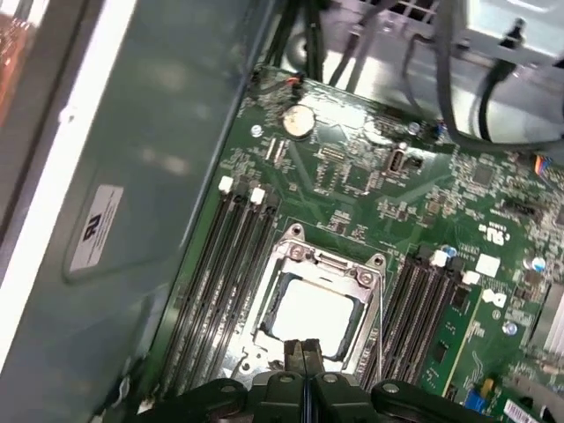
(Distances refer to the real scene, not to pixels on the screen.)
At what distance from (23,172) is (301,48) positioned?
0.211 meters

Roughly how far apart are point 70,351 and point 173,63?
0.117m

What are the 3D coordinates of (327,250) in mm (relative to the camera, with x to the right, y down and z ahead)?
(30, 22, 225)

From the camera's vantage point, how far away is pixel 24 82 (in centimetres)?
7.7

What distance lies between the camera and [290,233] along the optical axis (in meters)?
0.226

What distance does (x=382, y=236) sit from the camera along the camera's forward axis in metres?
0.226

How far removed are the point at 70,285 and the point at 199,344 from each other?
0.128 m

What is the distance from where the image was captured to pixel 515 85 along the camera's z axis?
23.7 cm

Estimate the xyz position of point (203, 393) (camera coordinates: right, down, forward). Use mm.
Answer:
(-23, 52, 103)

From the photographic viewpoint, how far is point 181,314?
22.6cm

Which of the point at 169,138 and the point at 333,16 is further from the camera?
the point at 333,16

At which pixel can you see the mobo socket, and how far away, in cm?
(319, 300), 21.8 cm

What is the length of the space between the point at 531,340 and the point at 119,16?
272 mm

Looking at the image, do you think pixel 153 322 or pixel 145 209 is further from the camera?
pixel 153 322

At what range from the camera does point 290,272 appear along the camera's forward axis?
0.721 ft

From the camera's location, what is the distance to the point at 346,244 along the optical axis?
0.226m

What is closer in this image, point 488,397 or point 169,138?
point 169,138

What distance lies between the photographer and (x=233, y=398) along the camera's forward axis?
0.101 meters
